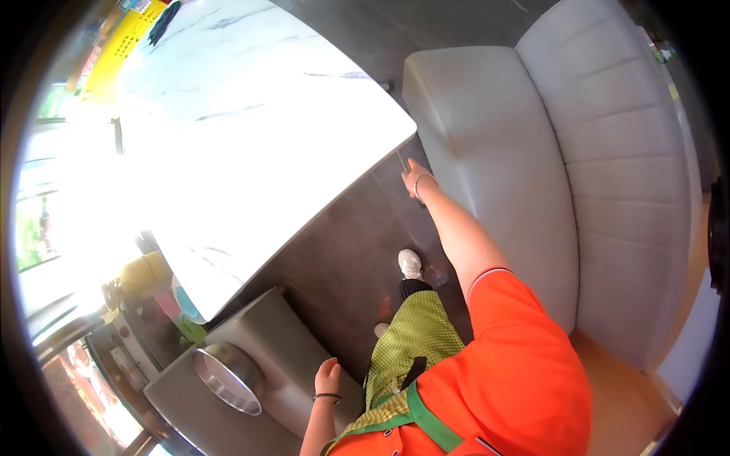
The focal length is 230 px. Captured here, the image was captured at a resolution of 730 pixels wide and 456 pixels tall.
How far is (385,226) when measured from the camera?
1.06 metres

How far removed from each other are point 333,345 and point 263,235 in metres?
1.14

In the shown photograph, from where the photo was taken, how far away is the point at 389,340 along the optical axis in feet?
2.10

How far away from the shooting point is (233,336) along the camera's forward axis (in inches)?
28.98

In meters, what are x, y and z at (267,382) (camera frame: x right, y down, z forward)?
(-0.439, 0.618, 0.766)

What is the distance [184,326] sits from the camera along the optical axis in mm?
875

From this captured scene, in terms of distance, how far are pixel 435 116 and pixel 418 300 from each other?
1.801 feet

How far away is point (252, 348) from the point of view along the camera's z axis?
74.7cm

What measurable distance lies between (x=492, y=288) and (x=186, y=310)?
1255mm

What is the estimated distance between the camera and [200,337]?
0.91m

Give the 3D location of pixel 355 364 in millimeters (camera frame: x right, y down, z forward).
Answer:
(-110, 849, 1376)

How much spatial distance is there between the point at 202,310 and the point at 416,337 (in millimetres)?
540

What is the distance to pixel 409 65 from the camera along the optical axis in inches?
22.25

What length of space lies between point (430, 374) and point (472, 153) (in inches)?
21.29

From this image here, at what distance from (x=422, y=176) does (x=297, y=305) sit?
39.39 inches

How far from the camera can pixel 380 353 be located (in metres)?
0.63

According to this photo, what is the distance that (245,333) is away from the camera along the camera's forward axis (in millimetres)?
750

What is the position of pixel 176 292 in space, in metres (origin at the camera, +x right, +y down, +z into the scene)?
(-0.955, 0.278, 0.816)

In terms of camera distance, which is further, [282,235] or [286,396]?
[286,396]
